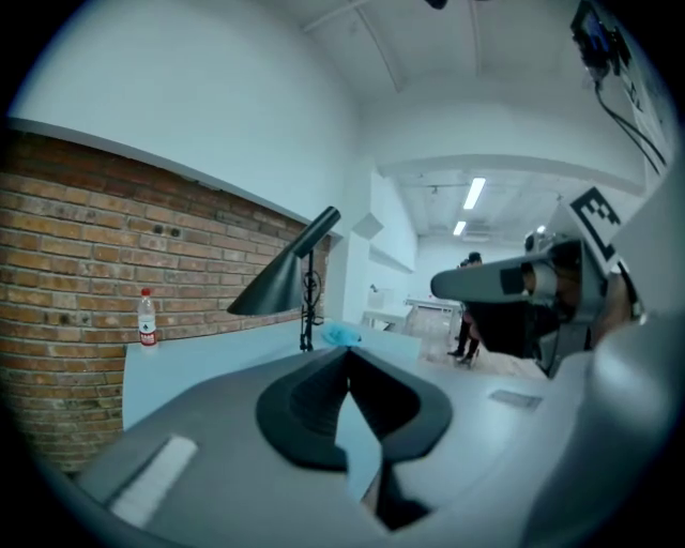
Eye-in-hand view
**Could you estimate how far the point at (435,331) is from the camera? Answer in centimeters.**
It's about 340.3cm away.

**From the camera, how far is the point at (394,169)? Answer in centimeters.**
That's 136.6cm.

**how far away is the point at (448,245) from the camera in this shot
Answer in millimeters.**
5277mm from the camera.

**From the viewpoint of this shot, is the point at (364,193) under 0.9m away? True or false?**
false

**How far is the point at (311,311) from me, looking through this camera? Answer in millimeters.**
It's 356mm away.

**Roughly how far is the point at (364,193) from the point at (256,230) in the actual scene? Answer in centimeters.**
The distance is about 90.2cm.

